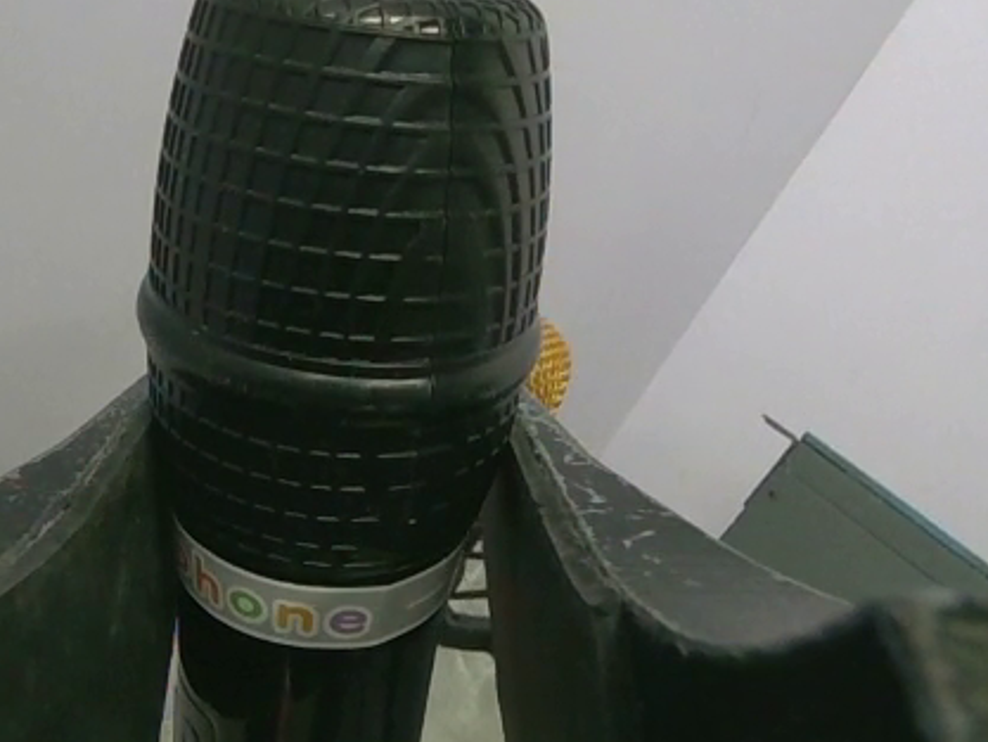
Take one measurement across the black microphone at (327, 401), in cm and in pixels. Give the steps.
Real size ≈ 4.1 cm
Edges: (149, 390), (516, 414)
Size in the image = √((516 − 149)² + (414 − 390)²) = 368 px
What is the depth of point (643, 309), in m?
0.693
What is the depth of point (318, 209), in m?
0.097
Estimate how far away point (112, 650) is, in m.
0.099
